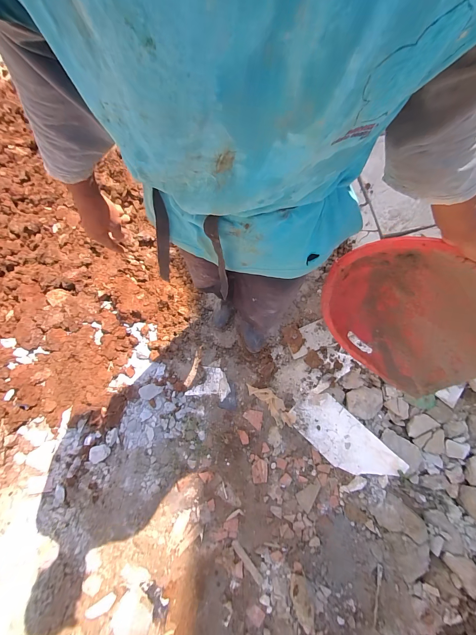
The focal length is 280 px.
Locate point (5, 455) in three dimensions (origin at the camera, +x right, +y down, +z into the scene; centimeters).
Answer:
(-87.9, 52.2, 107.0)

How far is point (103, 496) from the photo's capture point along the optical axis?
3.358ft

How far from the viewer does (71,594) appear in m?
0.919

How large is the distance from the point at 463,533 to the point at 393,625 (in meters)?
0.350

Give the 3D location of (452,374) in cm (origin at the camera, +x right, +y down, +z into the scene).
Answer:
(50.9, 13.6, 67.3)

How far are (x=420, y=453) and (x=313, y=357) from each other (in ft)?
1.604

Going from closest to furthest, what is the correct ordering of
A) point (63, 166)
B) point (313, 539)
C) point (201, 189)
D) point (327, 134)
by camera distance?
point (327, 134)
point (201, 189)
point (63, 166)
point (313, 539)

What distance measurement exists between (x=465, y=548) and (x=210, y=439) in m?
0.886

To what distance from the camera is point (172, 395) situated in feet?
3.779

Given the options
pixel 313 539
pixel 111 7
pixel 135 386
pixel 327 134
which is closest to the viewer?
pixel 111 7

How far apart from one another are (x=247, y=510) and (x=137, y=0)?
1.217 metres

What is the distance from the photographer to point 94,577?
36.81 inches

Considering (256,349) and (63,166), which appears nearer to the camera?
(63,166)

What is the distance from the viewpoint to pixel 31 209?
1.378 m

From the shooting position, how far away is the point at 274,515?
39.37 inches

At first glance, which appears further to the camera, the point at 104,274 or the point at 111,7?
the point at 104,274

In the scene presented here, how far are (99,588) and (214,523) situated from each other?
41.0 centimetres

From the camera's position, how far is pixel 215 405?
114.5 cm

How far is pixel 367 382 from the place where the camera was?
1102 mm

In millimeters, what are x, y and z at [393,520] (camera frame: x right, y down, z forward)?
(514, 669, 936)

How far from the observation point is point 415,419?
3.441ft

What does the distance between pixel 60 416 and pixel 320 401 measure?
1.034 meters

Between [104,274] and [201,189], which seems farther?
[104,274]
